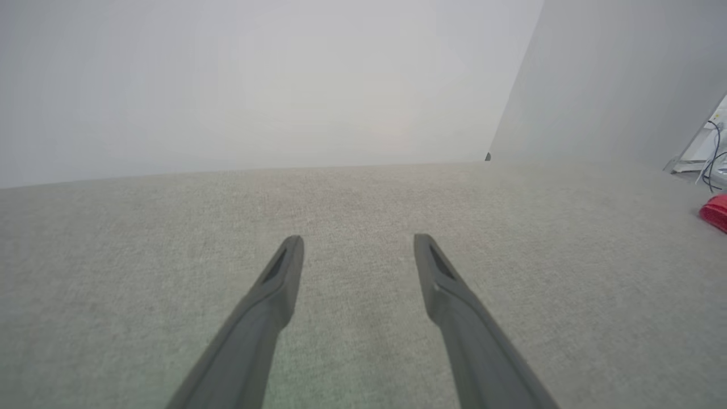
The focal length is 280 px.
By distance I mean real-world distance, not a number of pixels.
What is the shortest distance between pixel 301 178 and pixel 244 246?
113 millimetres

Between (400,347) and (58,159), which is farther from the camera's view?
(58,159)

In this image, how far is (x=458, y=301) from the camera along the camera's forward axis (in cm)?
7.3

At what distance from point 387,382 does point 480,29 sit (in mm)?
590

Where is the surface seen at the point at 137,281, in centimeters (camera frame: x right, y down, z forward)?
(-13.2, 5.1, 16.0)

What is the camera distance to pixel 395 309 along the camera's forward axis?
0.156 meters

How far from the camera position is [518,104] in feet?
2.217

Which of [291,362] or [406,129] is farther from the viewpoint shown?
[406,129]

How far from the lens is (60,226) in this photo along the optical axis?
0.201 meters

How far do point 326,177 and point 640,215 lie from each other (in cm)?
33.2

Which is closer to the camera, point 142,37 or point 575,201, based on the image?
point 575,201

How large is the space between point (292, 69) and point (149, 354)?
0.438 m

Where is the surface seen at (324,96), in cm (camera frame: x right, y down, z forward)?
(-6.6, -17.5, 49.9)

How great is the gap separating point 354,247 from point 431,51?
452 millimetres

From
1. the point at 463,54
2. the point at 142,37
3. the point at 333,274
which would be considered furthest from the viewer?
the point at 463,54

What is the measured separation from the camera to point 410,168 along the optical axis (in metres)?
0.331

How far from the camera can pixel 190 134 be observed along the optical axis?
47.1cm

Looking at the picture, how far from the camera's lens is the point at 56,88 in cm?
38.5

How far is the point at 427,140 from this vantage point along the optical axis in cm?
61.4

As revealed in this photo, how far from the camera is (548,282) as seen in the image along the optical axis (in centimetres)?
18.4

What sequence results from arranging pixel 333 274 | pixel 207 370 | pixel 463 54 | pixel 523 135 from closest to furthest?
pixel 207 370 → pixel 333 274 → pixel 463 54 → pixel 523 135

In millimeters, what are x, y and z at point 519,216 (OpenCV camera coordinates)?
(143, 19, 250)

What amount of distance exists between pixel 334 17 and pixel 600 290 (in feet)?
1.550
